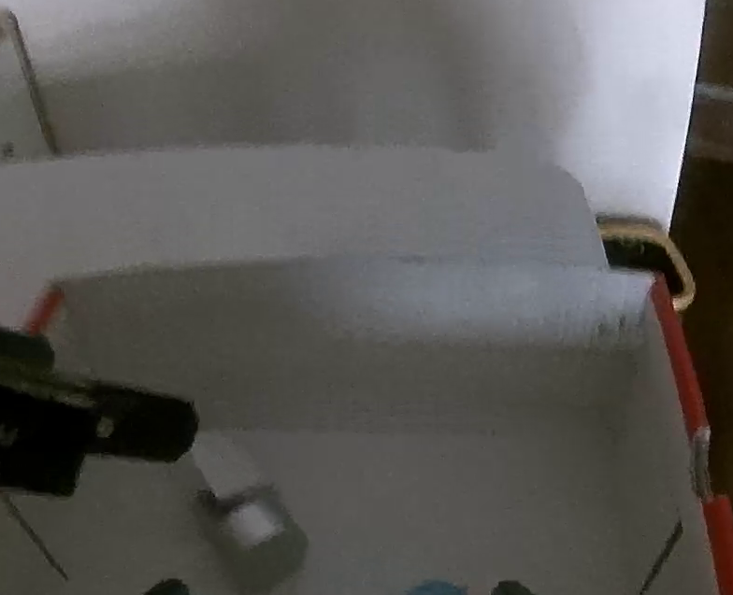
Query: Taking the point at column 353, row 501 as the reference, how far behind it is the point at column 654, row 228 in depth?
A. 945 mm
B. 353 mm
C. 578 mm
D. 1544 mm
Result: A
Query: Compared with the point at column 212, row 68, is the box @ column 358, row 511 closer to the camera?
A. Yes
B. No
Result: A
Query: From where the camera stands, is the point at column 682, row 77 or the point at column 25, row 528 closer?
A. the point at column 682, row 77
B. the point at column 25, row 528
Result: B
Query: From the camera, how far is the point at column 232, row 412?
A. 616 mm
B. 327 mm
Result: B
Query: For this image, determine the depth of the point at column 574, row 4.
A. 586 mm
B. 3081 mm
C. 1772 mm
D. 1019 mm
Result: D
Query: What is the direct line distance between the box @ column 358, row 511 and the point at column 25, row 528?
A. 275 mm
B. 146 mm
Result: B
